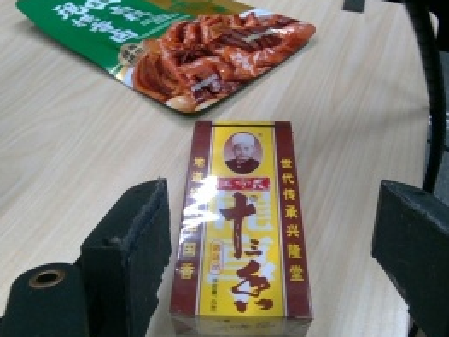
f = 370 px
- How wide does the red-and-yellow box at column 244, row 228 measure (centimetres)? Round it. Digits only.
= 6
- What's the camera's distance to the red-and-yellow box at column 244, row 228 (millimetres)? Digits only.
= 175
